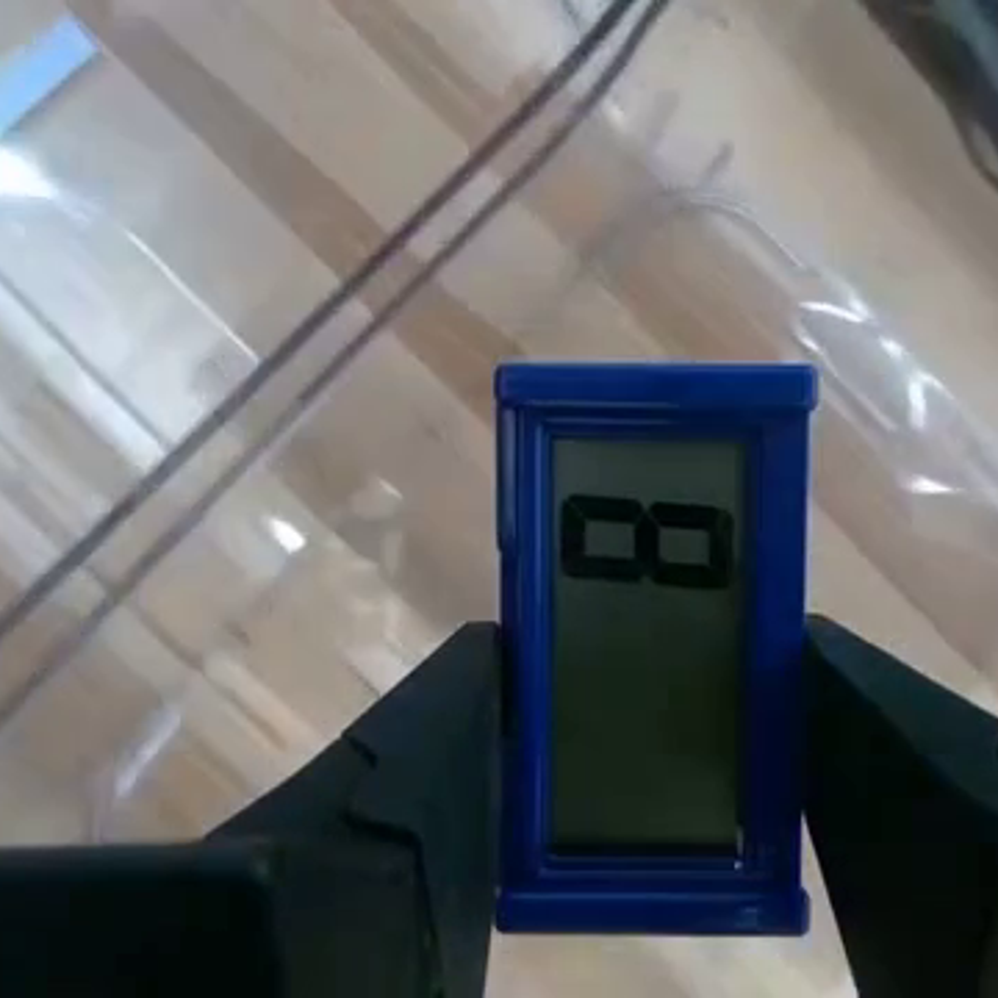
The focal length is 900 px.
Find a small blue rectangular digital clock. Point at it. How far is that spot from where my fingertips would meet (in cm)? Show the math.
Where the fingertips would meet: pixel (662, 651), depth: about 10.9 cm
Small blue rectangular digital clock: pixel (652, 453), depth: about 9.8 cm
Ahead = object depth - fingertip depth = 9.8 - 10.9 = -1.1 cm
Right of the fingertips: about -0.2 cm
Down from the fingertips: about -2.3 cm
Total distance = sqrt(ahead^2 + right^2 + down^2) = sqrt((-1.1)^2 + (-0.2)^2 + (-2.3)^2) = 2.6 cm
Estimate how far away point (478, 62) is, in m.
0.210
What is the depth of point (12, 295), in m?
0.202
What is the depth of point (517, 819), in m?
0.096
